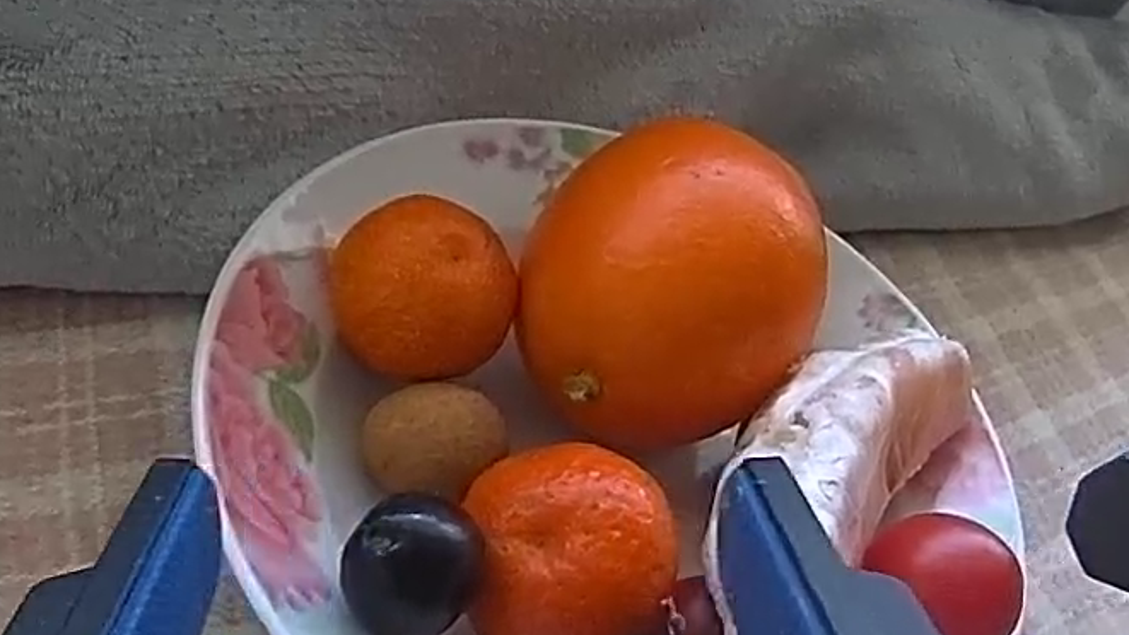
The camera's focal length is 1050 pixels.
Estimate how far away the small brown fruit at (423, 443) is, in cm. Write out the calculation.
Actual size ≈ 2.8 cm
Endpoints: (359, 443), (508, 443)
Apparent size = 508 - 359 = 149 px
Depth = focal length × actual size / apparent size = 1050 × 2.8 / 149 = 19.7 cm
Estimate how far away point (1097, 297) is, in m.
0.341
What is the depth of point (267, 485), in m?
0.173
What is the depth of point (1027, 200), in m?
0.336
